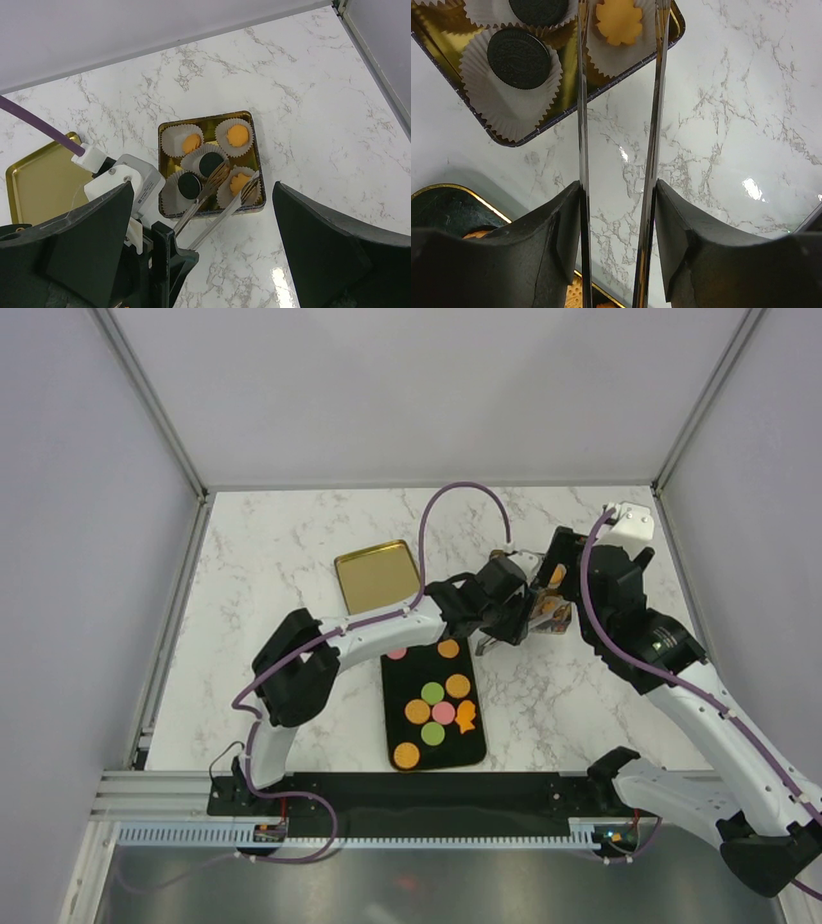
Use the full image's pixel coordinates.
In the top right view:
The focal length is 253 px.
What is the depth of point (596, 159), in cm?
24.3
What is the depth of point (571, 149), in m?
0.236
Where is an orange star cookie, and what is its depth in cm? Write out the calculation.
Position in the image: (618, 21)
Edges: (596, 22), (641, 22)
Size in pixels = 641 − 596 = 45 px
Real size ≈ 3.9 cm
Depth = focal length × real size / size in pixels = 253 × 3.9 / 45 = 21.9 cm
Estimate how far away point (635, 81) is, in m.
0.245
